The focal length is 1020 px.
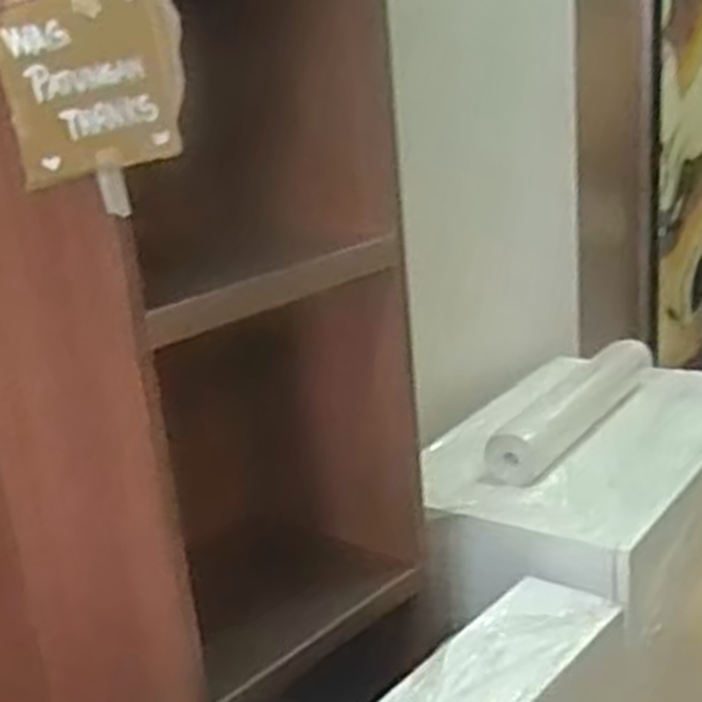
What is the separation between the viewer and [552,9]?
2.165 metres

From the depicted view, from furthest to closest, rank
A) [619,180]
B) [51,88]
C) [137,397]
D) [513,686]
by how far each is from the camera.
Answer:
[619,180]
[513,686]
[137,397]
[51,88]

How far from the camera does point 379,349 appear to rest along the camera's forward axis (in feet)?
4.594

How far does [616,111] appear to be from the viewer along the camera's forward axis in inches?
96.50

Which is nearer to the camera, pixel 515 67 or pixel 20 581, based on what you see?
pixel 20 581

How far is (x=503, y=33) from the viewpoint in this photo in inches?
85.85

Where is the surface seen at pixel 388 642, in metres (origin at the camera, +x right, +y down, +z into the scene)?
(0.058, 0.450, 1.569)

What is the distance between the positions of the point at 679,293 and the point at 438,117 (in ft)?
2.977

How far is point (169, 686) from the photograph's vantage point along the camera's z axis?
1146mm

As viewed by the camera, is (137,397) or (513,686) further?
(513,686)

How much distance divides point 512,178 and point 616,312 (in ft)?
1.634

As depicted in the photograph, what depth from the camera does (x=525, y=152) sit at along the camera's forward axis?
227.2 centimetres

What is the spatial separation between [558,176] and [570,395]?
61.3cm

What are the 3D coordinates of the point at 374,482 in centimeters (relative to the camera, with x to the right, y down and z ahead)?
(3.3, 18.8, 146.2)

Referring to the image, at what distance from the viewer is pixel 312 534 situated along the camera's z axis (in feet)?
4.963

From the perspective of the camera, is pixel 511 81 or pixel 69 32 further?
pixel 511 81

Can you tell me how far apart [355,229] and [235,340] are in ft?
0.928

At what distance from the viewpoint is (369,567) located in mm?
1486

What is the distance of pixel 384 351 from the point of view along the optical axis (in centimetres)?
139.9

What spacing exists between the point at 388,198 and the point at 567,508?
1.861ft

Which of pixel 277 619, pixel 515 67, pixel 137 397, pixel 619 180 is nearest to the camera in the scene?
pixel 137 397

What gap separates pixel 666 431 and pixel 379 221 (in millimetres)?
824

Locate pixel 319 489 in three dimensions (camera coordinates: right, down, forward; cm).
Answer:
(-4.7, 20.3, 149.5)
